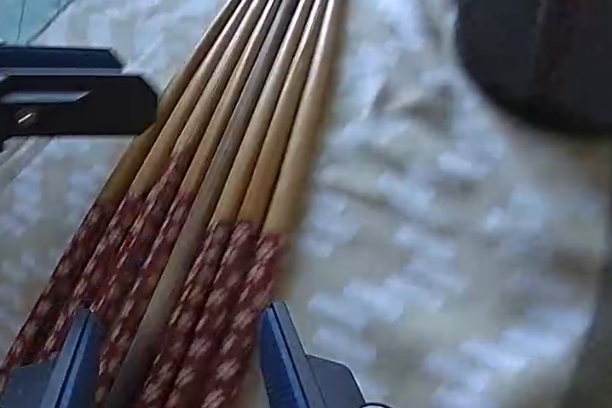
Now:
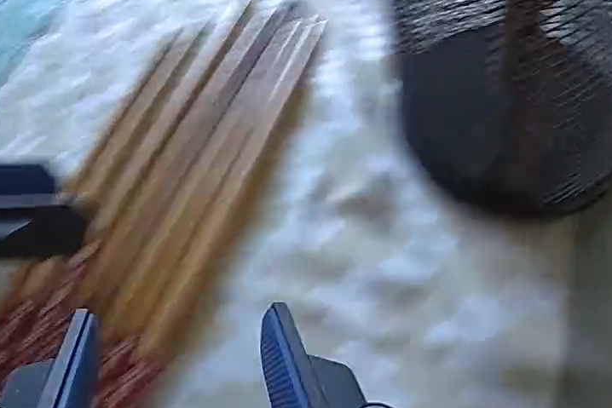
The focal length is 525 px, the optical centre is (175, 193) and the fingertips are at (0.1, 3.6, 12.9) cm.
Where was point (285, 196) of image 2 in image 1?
[355, 99]
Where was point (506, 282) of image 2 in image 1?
[553, 184]
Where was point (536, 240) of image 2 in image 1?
[580, 154]
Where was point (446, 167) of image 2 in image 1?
[499, 86]
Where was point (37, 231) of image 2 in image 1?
[102, 101]
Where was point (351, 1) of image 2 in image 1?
out of view
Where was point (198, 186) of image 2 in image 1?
[275, 90]
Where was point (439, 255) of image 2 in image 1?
[493, 156]
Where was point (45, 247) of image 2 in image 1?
[115, 124]
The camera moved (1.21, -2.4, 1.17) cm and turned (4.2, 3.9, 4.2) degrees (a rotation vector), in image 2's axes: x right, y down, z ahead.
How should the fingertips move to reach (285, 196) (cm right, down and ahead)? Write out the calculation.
Same point in image 1: (355, 99)
Lens distortion: too large to triangulate
Depth ≈ 16.1 cm
Right of the camera = (x - centre x) * depth / focal length = (285 - 175) * 16.1 / 525 = 3.4 cm
Down from the camera = (y - centre y) * depth / focal length = (196 - 193) * 16.1 / 525 = 0.1 cm
Offset = (right, down, depth) - fingertips = (3.4, 0.1, 16.1) - (0.1, 3.6, 12.9) = (3.3, -3.5, 3.2) cm
If I closed now, would that point be between the fingertips? no
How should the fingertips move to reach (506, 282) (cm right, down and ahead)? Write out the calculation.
Same point in image 1: (553, 184)
Lens distortion: too large to triangulate
Depth ≈ 11.5 cm
Right of the camera ≈ 8.6 cm
Down from the camera ≈ 2.3 cm
Offset = (right, down, depth) - fingertips = (8.6, 2.3, 11.5) - (0.1, 3.6, 12.9) = (8.5, -1.3, -1.4) cm
If I closed now, would that point be between the fingertips? no
